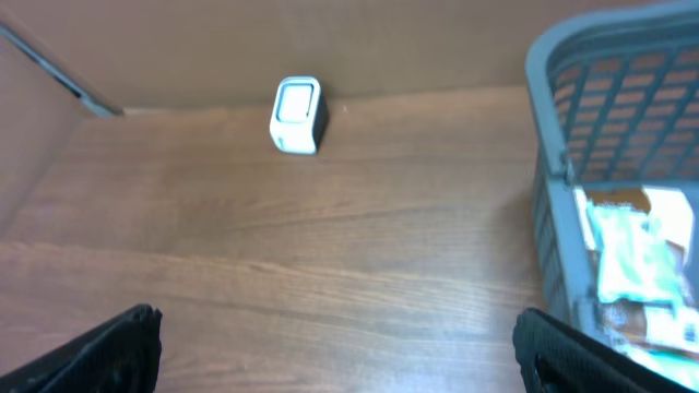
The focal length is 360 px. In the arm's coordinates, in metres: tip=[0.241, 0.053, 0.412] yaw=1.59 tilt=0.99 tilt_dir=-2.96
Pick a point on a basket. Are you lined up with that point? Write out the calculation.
Basket: pixel (552, 164)
Where the gripper would land if lowered vertically: (429, 388)
Offset right in the image ≈ 0.124 m
Offset up in the image ≈ 0.144 m
Image right, in the arm's axes = (cos(yaw), sin(yaw)) = (cos(1.59), sin(1.59)) = (-0.019, 1.000)
Image up, in the arm's axes = (-sin(yaw), cos(yaw)) = (-1.000, -0.019)
Move = offset right × image right + offset up × image up = 0.124 × (-0.019, 1.000) + 0.144 × (-1.000, -0.019) = (-0.146, 0.121) m
Goal = tip + move = (0.241, 0.053) + (-0.146, 0.121) = (0.095, 0.174) m
Distance to move = √((-0.146)² + 0.121²) = 0.190 m
Lined up (within 0.02 m)? 0.190 ≥ 0.02, so no
